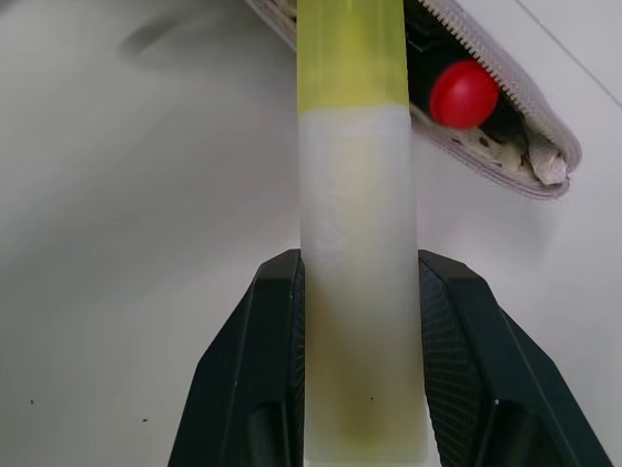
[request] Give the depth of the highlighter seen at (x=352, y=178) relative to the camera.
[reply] around 88 mm
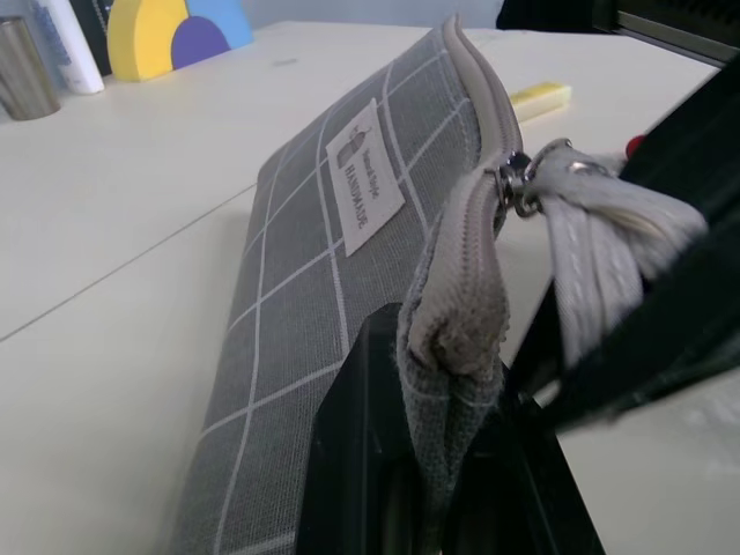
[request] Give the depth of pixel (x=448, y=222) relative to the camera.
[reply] around 68 mm
